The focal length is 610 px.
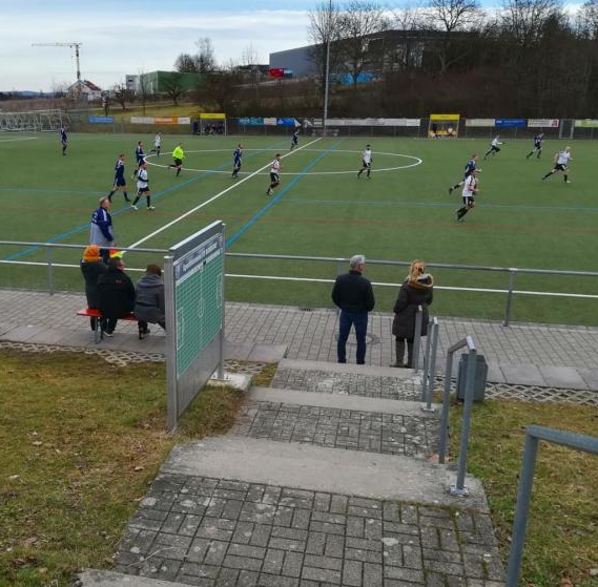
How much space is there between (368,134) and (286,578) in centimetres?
6475

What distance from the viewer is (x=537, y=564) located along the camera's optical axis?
3855mm

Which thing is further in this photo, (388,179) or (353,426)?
(388,179)

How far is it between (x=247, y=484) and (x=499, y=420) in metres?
3.35

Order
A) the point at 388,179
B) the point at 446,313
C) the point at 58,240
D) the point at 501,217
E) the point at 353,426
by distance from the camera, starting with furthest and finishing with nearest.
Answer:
the point at 388,179 > the point at 501,217 > the point at 58,240 > the point at 446,313 > the point at 353,426

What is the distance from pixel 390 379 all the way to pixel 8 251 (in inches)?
464

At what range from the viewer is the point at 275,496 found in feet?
14.4

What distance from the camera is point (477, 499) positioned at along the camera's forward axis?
4456mm

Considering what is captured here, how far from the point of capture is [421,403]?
708 centimetres

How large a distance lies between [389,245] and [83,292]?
27.4 feet

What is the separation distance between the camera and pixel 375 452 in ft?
18.6

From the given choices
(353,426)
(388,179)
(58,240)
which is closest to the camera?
(353,426)

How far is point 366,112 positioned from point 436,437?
7551 cm

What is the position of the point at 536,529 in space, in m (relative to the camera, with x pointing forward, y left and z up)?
(4.24, -1.65, -1.64)

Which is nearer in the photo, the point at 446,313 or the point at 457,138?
the point at 446,313

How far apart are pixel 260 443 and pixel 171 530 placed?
55.1 inches

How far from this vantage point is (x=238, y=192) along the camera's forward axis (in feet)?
82.7

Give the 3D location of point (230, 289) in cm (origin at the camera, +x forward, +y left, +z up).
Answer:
(1289, 145, 9)

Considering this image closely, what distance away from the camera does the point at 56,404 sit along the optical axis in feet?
20.4

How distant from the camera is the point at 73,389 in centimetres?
683

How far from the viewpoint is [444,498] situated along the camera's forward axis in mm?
4458

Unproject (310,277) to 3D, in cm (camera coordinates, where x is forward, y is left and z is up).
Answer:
(1381, -26, 36)

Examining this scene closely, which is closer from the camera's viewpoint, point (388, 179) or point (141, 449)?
point (141, 449)
